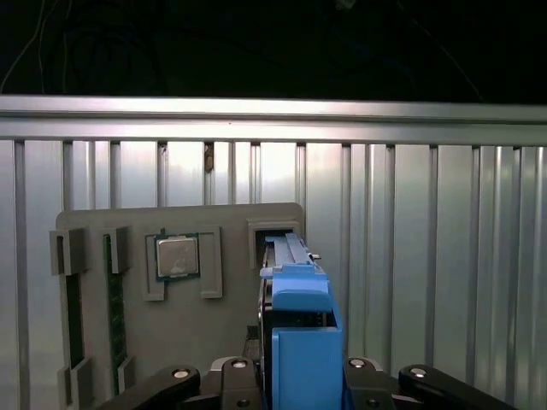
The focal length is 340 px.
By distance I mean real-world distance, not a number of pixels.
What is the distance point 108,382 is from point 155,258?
0.115 metres

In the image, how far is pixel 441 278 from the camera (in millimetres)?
307

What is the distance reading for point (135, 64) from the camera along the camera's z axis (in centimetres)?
108.7

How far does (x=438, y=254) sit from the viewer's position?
1.005 feet

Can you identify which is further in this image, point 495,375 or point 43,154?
point 495,375

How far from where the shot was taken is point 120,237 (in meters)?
0.267

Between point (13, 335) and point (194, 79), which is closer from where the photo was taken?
point (13, 335)

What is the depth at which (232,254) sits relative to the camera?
11.28 inches

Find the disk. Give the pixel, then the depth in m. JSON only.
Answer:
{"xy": [303, 342], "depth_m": 0.103}

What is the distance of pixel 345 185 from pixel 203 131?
133 millimetres

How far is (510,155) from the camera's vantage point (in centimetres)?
30.6

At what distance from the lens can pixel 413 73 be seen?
3.751ft

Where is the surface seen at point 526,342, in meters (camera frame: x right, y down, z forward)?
(0.237, 0.125, 0.313)

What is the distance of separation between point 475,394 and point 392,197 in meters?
0.224

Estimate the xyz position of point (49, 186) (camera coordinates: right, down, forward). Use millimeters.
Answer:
(-192, -20, 286)

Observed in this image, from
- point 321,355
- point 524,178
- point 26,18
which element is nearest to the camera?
point 321,355

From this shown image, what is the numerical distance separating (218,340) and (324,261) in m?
0.114

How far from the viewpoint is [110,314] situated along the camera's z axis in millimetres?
263
